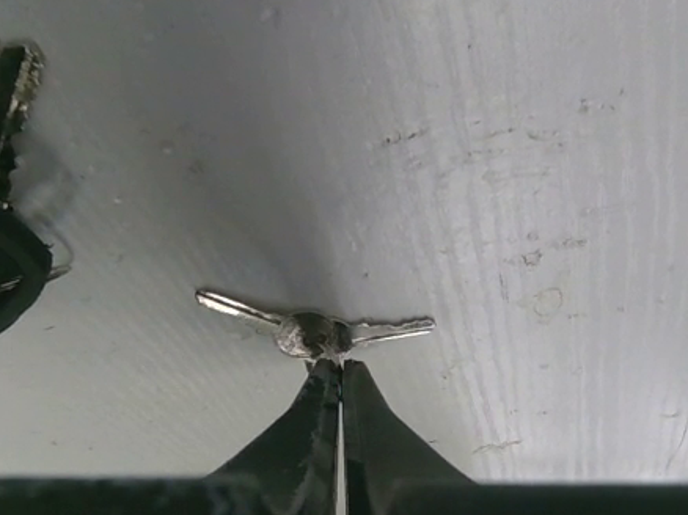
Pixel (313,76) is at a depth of 0.102 m.
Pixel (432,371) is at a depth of 0.168 m.
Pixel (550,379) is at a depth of 0.177 m.
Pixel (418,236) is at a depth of 0.131 m.
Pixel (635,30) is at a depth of 0.102 m.
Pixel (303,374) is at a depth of 0.163 m.
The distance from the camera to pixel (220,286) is 0.136 m.
